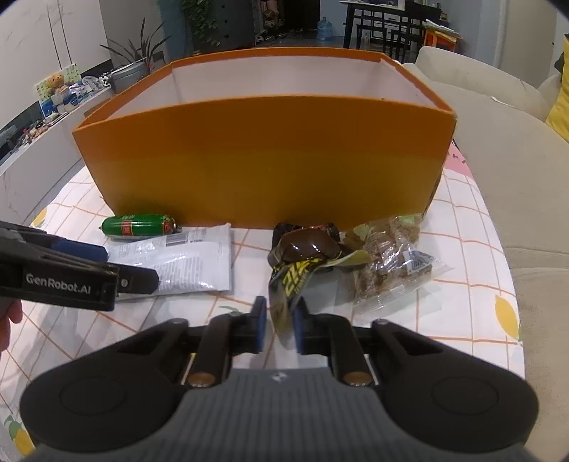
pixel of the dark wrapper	[302, 256]
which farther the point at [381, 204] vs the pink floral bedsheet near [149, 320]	Not visible.
